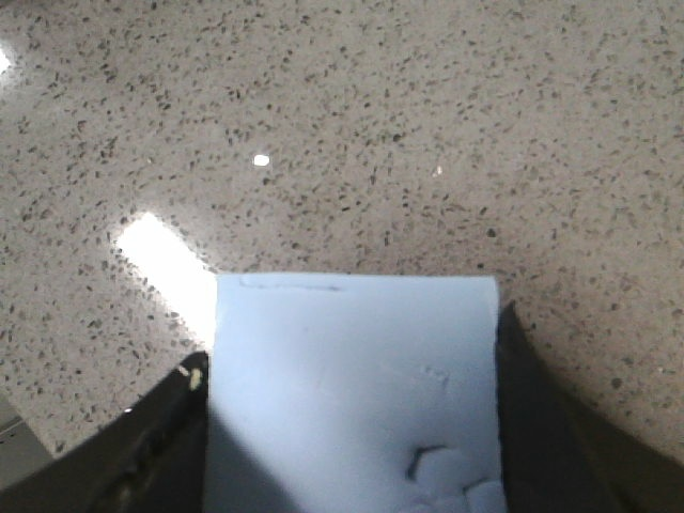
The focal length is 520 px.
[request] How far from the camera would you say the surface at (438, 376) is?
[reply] about 97 mm
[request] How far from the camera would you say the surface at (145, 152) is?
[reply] about 180 mm
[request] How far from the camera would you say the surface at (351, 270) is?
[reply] about 171 mm
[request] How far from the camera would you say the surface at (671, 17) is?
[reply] about 184 mm
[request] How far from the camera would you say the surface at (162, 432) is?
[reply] about 77 mm
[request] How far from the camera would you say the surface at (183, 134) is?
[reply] about 181 mm
